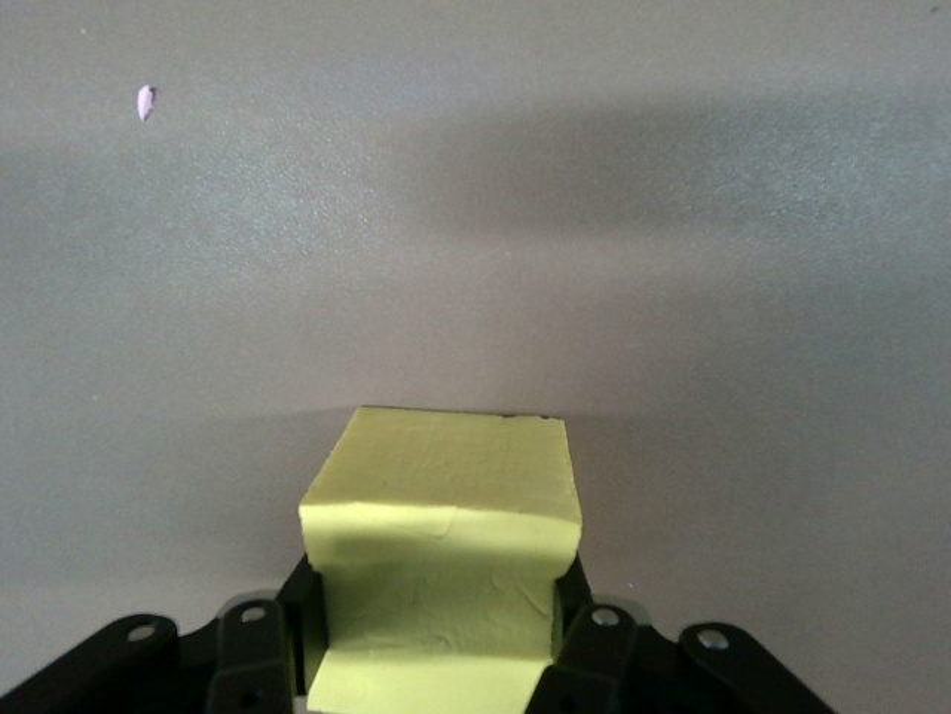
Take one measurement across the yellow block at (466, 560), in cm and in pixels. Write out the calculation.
True size ≈ 5.9 cm
Edge pixels: (309, 560), (571, 560)
Apparent size = 571 - 309 = 262 px
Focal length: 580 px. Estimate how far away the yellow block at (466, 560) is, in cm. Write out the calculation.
Depth = focal length · true size / apparent size = 580 · 5.9 / 262 = 13.1 cm
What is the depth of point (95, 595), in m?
0.206
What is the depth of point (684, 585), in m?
0.199
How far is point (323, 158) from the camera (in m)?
0.161
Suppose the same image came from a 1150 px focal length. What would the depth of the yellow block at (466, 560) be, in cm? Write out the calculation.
Depth = focal length · true size / apparent size = 1150 · 5.9 / 262 = 25.9 cm
